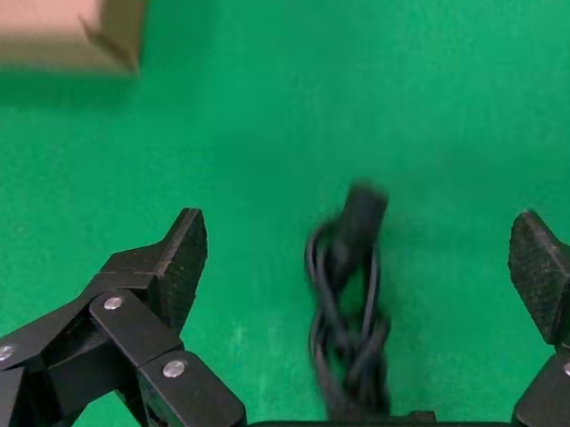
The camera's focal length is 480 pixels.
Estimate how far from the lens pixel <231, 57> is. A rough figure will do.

26 cm

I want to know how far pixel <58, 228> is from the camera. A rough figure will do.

27 cm

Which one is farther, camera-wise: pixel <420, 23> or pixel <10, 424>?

pixel <420, 23>

